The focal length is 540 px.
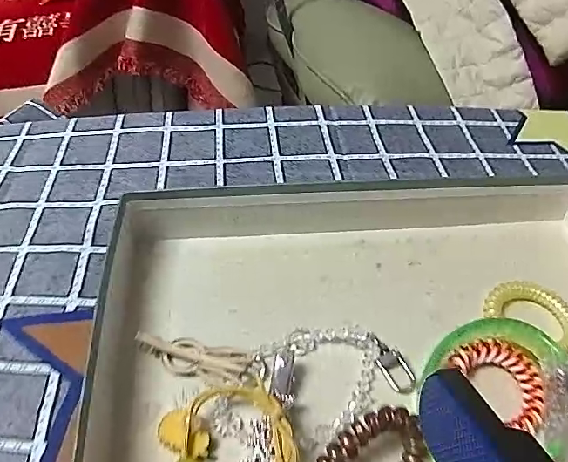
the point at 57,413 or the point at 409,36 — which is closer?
the point at 57,413

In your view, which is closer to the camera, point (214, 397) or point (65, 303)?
point (214, 397)

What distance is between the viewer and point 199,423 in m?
0.211

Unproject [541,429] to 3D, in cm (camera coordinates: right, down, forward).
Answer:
(11.5, 8.5, 20.5)

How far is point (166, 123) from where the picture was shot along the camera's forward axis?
402mm

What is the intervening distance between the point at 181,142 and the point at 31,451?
0.249 metres

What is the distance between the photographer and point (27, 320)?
253 millimetres

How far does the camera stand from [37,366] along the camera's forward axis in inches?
9.18

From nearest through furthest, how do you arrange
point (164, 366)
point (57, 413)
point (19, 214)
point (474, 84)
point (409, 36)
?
1. point (57, 413)
2. point (164, 366)
3. point (19, 214)
4. point (474, 84)
5. point (409, 36)

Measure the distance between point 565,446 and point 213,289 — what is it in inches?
7.65

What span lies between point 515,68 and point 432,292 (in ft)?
1.475

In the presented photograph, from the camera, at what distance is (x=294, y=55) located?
74.7 cm

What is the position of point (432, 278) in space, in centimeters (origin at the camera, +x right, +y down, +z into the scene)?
(8.3, 2.6, 29.1)

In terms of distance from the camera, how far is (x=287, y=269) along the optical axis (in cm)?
29.1

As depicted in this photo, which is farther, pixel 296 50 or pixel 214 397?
pixel 296 50

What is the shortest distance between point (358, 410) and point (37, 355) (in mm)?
154

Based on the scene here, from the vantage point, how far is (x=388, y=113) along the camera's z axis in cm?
42.4

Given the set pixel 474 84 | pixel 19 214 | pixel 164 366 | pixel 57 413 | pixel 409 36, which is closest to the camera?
pixel 57 413

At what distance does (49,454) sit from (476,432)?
0.183 metres

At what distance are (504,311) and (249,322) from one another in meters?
0.138

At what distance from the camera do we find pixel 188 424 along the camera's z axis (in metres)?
0.205

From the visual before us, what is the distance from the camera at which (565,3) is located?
0.561m

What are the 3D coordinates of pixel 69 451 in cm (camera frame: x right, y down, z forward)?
(-8.8, 9.5, 20.2)
